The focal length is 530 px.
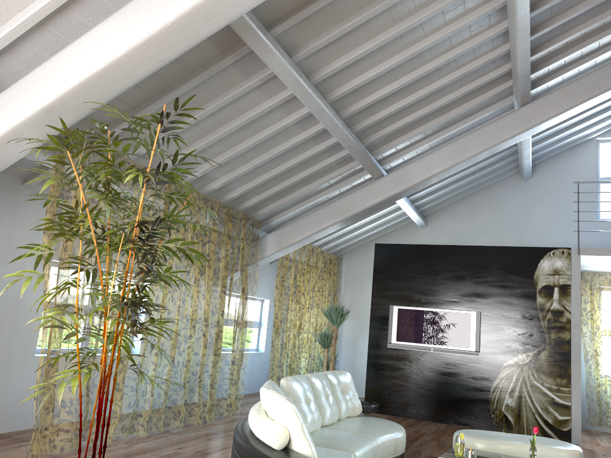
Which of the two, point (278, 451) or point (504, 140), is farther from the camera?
point (504, 140)

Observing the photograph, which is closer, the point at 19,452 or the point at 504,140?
the point at 19,452

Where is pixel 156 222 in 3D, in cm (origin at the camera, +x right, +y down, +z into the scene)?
(-93, -4, 331)

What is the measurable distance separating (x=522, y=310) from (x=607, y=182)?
6.99 feet

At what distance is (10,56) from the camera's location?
3.63 metres

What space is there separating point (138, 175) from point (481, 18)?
11.7 ft

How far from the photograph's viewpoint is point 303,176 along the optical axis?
670 cm

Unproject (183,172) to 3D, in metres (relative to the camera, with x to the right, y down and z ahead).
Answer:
(-0.76, -0.36, 3.30)

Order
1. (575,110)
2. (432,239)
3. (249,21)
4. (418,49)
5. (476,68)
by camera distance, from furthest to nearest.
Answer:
(432,239) > (575,110) > (476,68) > (418,49) > (249,21)

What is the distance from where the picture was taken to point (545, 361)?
7.24 meters

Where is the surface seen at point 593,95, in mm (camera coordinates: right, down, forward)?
(3370, -1561, 6195)

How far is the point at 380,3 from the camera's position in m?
4.31

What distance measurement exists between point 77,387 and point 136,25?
5690 millimetres

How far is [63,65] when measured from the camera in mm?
3313

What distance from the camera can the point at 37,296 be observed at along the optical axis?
16.6ft

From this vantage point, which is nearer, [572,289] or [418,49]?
[418,49]

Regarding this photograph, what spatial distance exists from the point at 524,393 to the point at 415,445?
2252 mm

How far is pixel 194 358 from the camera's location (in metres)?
9.99

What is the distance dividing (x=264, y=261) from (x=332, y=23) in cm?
394

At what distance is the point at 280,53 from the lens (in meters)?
4.20

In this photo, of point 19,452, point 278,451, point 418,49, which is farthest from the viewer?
point 418,49

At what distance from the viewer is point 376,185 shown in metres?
7.01

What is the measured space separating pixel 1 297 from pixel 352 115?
391 centimetres
